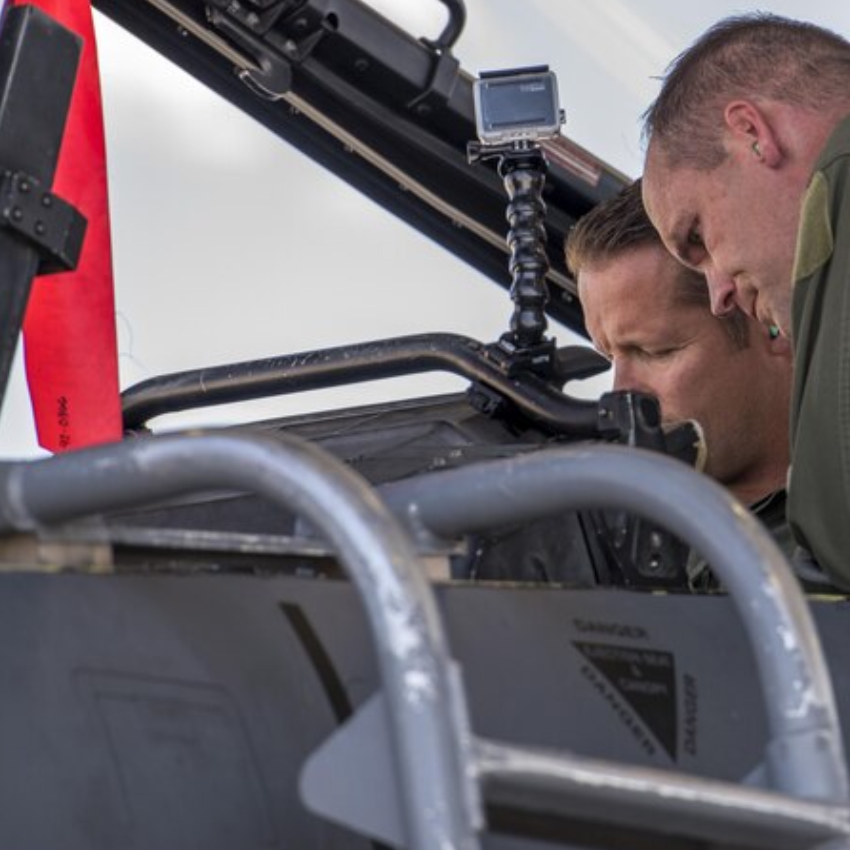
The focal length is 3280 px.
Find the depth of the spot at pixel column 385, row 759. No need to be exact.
approx. 1.3 m
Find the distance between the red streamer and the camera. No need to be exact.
approx. 2.4 m
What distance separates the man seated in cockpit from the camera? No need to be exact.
approx. 2.8 m
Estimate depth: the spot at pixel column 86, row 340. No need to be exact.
approx. 2.3 m
